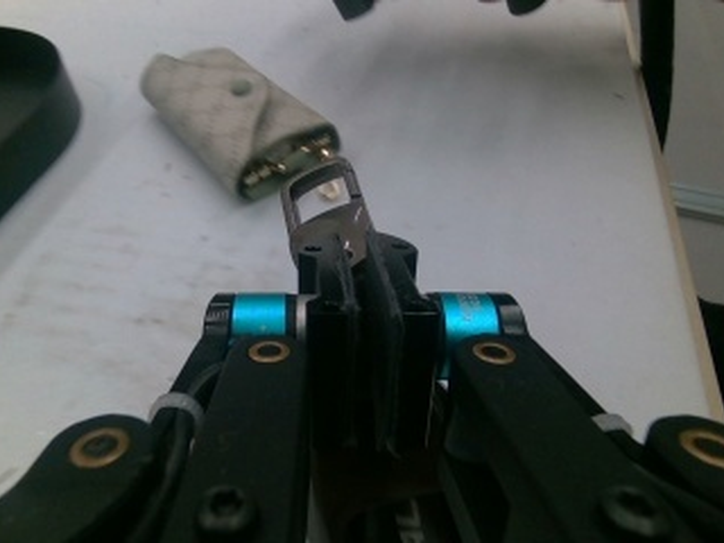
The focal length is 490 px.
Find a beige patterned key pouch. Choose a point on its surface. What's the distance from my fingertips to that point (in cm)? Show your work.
Where the fingertips would meet: pixel (352, 304), depth ≈ 11.4 cm
Beige patterned key pouch: pixel (259, 136), depth ≈ 22.6 cm
Ahead = object depth − fingertip depth = 22.6 − 11.4 = 11.2 cm
Right of the fingertips ≈ -3.3 cm
Down from the fingertips ≈ -6.9 cm
Total distance = √(ahead² + right² + down²) = √(11.2² + (-3.3)² + (-6.9)²) = 13.6 cm
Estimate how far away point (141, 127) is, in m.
0.281
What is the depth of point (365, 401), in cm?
9.4
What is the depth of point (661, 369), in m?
0.172
